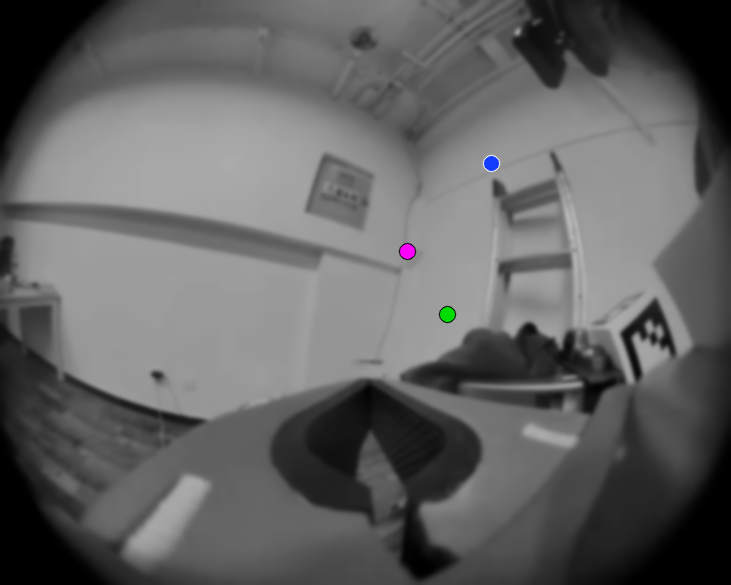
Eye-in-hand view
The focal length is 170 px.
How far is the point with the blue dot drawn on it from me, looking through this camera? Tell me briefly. 89.2 centimetres or so.
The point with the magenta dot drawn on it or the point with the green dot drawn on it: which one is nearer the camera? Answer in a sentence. The point with the green dot drawn on it sits closer.
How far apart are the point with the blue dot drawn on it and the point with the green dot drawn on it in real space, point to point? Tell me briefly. About 115.0 centimetres.
